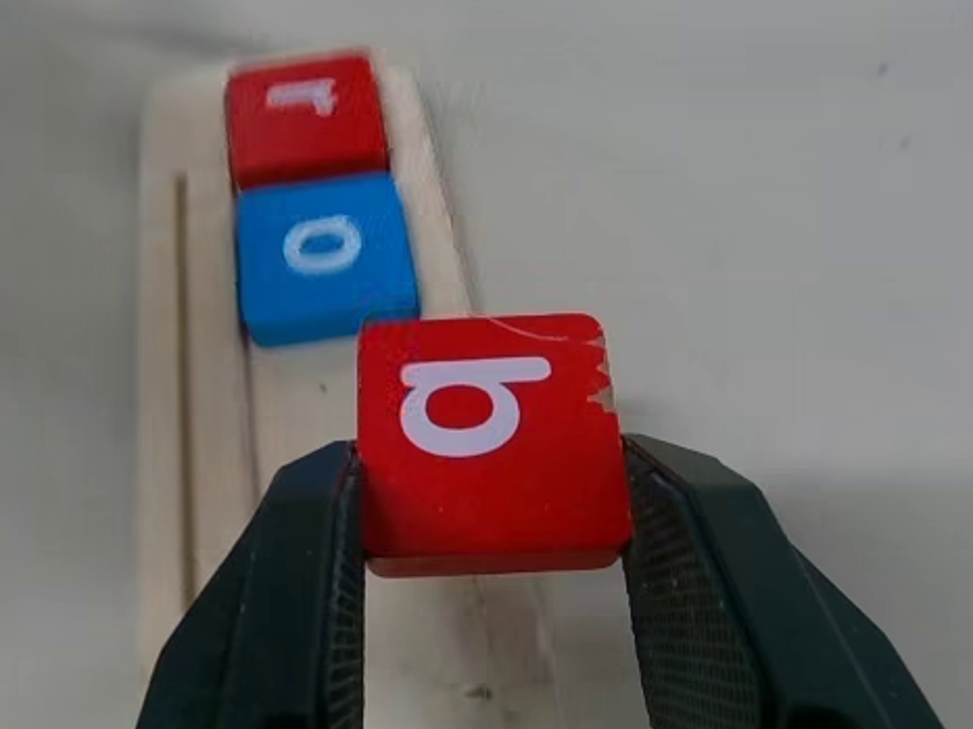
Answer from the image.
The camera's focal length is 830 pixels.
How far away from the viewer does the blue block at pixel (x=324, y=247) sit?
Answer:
About 150 millimetres.
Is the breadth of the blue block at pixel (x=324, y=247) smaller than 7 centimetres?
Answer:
Yes.
